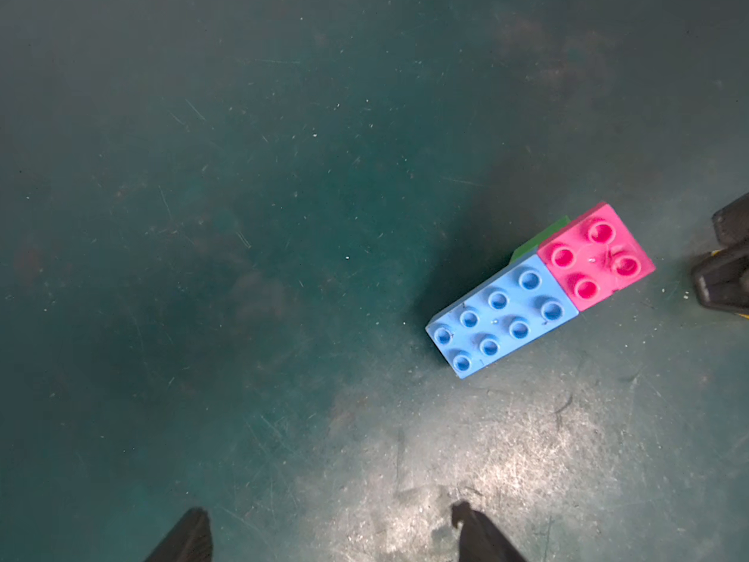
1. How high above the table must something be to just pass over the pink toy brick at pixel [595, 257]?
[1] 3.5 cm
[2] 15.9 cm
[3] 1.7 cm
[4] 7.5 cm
4
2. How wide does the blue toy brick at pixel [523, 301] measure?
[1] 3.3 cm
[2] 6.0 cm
1
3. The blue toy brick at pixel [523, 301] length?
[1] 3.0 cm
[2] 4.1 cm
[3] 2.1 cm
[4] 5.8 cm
4
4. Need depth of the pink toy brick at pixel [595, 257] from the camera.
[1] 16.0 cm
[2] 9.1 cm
1
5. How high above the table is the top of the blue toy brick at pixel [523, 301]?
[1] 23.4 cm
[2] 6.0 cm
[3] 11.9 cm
2
